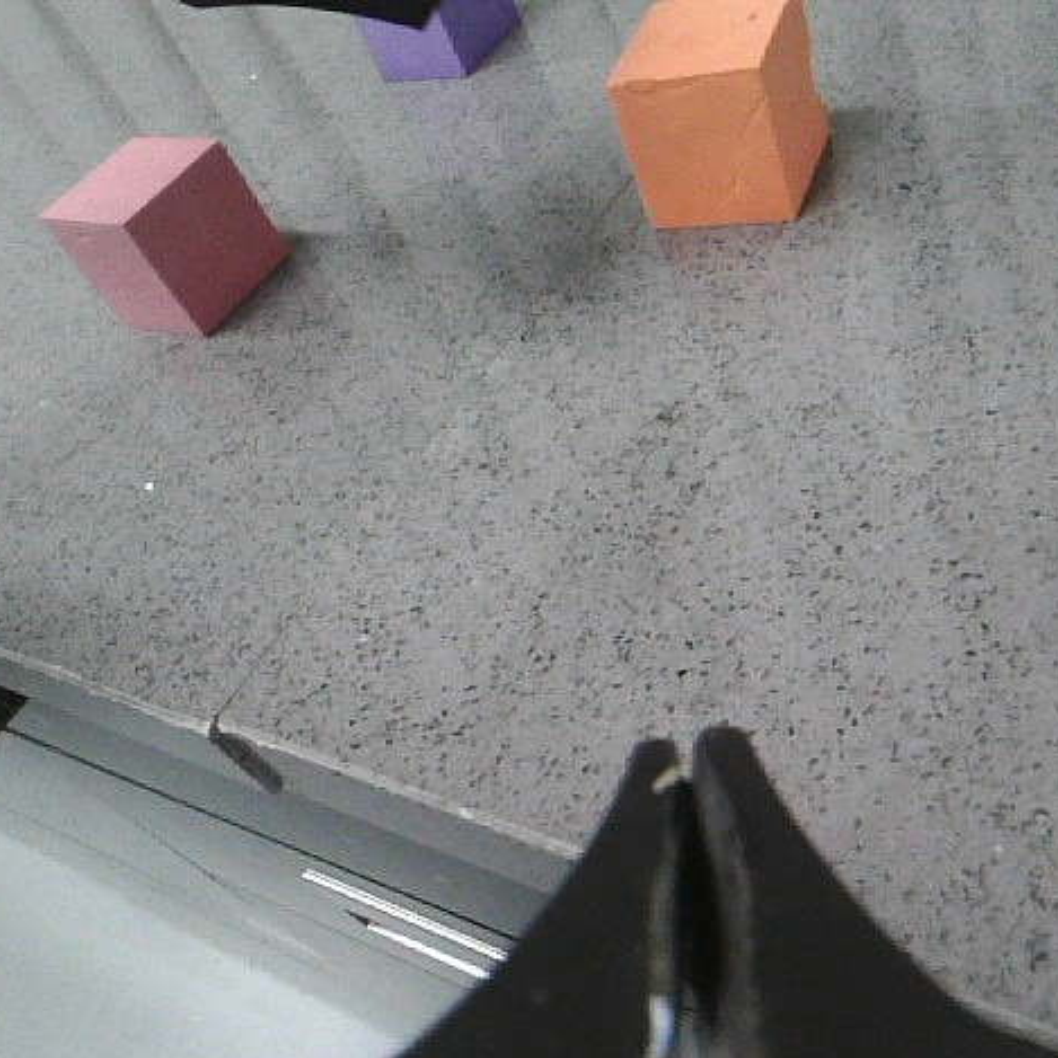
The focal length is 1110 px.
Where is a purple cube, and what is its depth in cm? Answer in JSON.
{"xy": [470, 39], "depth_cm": 58.3}
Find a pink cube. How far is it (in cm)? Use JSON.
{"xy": [163, 224], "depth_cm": 45.2}
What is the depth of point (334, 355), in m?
0.445
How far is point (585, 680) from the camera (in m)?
0.304
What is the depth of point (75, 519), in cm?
41.9
